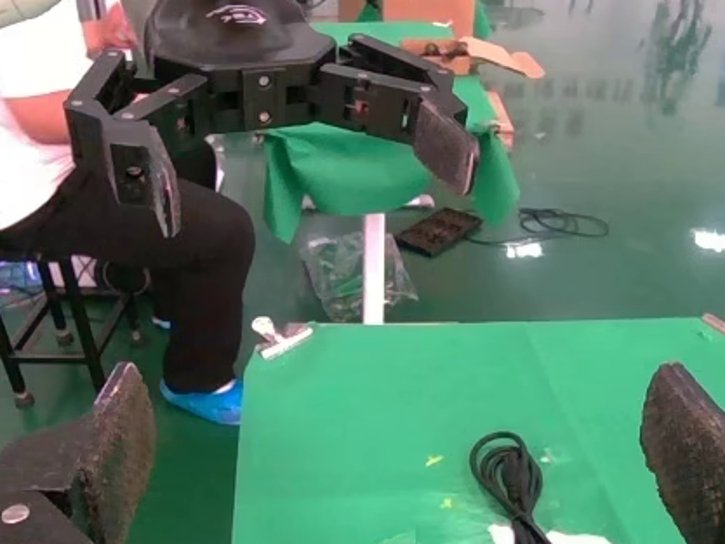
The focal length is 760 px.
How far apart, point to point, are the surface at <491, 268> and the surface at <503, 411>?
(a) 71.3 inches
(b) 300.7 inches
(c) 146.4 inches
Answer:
(a)
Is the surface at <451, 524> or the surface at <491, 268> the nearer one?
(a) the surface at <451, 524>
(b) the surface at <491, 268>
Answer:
(a)
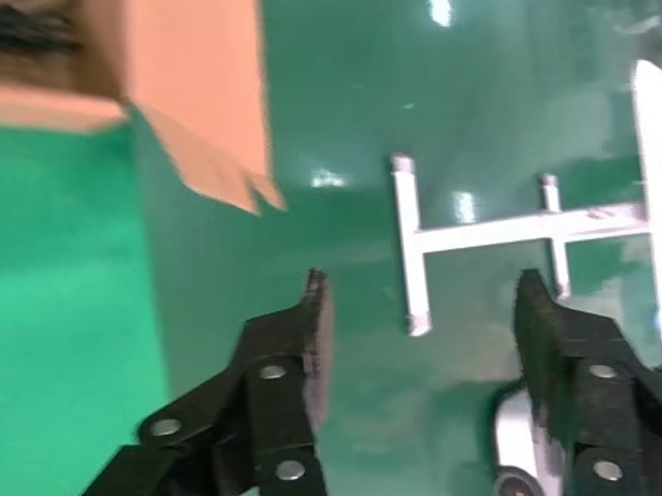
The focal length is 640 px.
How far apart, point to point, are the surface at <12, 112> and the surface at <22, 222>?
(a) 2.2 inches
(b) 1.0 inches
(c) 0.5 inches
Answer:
(a)
